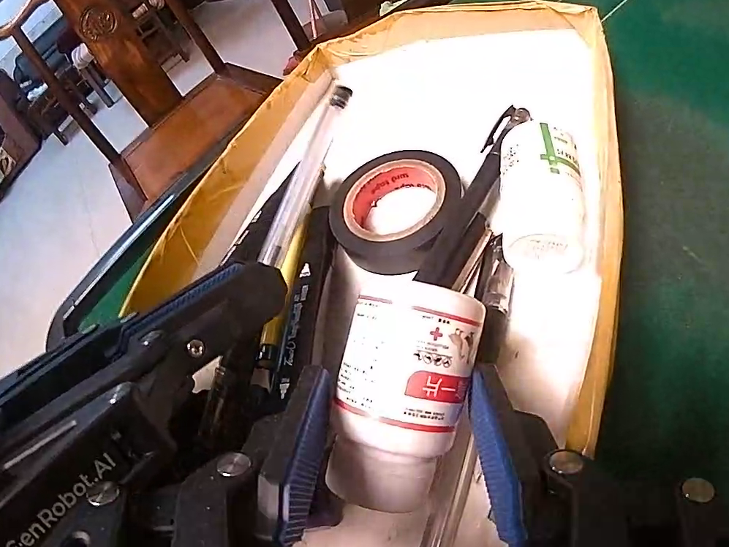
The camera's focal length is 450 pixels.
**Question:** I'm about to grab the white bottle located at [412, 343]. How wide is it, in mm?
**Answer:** ~33 millimetres

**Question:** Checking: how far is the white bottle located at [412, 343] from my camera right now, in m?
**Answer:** ~0.106 metres

